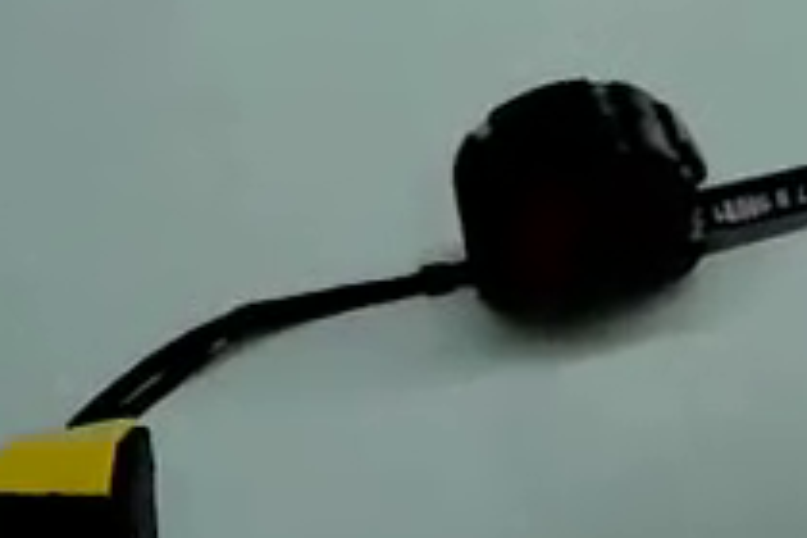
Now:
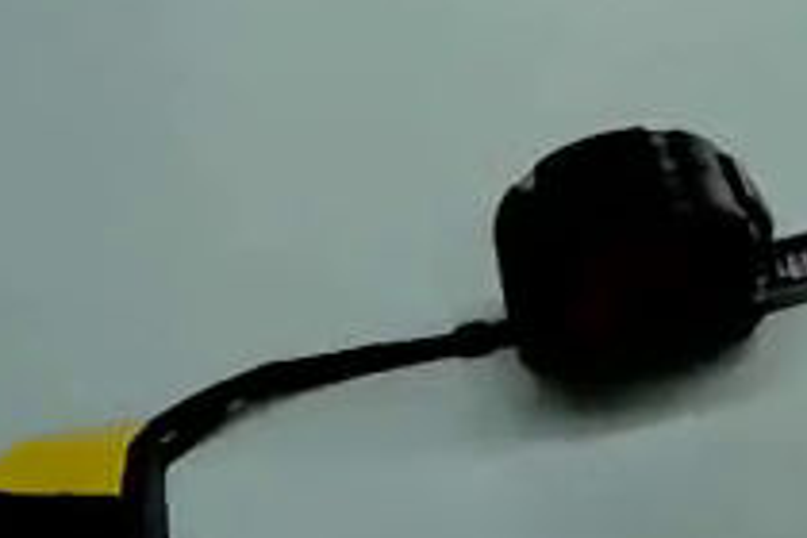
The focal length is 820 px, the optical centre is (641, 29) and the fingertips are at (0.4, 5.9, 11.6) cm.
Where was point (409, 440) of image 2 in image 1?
[379, 375]
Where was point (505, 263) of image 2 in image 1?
[463, 206]
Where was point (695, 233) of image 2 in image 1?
[633, 176]
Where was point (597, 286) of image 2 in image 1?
[546, 228]
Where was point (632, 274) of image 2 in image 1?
[579, 212]
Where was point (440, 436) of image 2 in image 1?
[407, 371]
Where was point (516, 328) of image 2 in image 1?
[474, 268]
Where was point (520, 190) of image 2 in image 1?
[476, 137]
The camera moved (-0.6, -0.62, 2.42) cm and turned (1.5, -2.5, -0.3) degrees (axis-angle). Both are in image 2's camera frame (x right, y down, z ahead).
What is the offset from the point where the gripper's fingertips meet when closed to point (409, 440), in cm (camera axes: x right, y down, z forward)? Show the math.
Match in image 1: (379, 375)
Lens distortion: too large to triangulate
Estimated depth: about 23.9 cm
Right of the camera: about -7.7 cm
Down from the camera: about 13.6 cm
From the fingertips = (right, down, depth) - fingertips = (-7.7, 13.6, 23.9) - (0.4, 5.9, 11.6) = (-8.1, 7.7, 12.3) cm
Between the fingers? no
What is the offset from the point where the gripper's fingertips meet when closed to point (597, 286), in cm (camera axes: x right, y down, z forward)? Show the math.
Match in image 1: (546, 228)
Lens distortion: too large to triangulate
Estimated depth: about 23.5 cm
Right of the camera: about -1.3 cm
Down from the camera: about 7.6 cm
From the fingertips = (right, down, depth) - fingertips = (-1.3, 7.6, 23.5) - (0.4, 5.9, 11.6) = (-1.7, 1.7, 11.9) cm
Between the fingers? no
